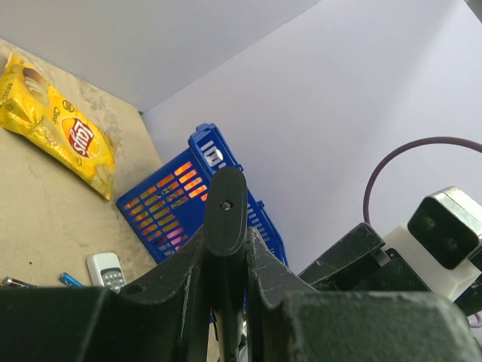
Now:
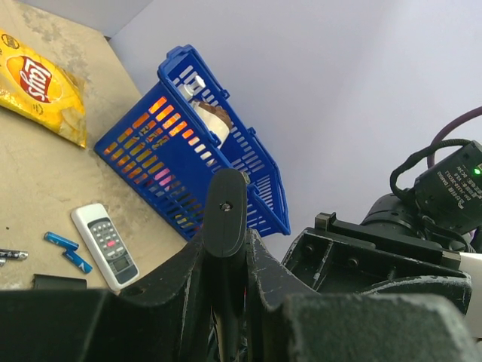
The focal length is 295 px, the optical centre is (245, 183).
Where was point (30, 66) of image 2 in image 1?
[79, 126]
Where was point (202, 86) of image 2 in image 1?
[221, 158]
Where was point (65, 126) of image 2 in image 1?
[97, 178]
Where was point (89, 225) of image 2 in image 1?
[102, 272]
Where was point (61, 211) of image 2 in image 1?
[79, 255]
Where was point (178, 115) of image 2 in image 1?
[199, 179]
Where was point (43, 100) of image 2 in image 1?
[83, 155]
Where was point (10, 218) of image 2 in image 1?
[35, 254]
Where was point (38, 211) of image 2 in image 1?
[59, 252]
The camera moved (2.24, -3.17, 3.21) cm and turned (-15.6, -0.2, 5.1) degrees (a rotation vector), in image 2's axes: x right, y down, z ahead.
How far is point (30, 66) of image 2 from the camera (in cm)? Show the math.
Same point in image 1: (79, 126)
Lens distortion: small
Corrected for the turn = (79, 126) rotated by (15.6, 0.2, -5.1) degrees = (57, 53)
Parallax in x = 57 - 30 = 27 px
Pixels from centre = 57 - 245 = -188 px
Depth = (focal length * move right - pixels from centre * move ahead) / parallax = (295 * 2.24 - (-188) * 3.21) / 27 = (660.8 - (-603.48)) / 27 = 1264.28 / 27 = 46.8 cm
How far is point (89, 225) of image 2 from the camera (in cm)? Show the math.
Same point in image 1: (102, 272)
Lens distortion: small
Corrected for the turn = (102, 272) rotated by (15.6, 0.2, -5.1) degrees = (115, 201)
Parallax in x = 115 - 89 = 26 px
Pixels from centre = 115 - 245 = -130 px
Depth = (focal length * move right - pixels from centre * move ahead) / parallax = (295 * 2.24 - (-130) * 3.21) / 26 = (660.8 - (-417.3)) / 26 = 1078.1 / 26 = 41.5 cm
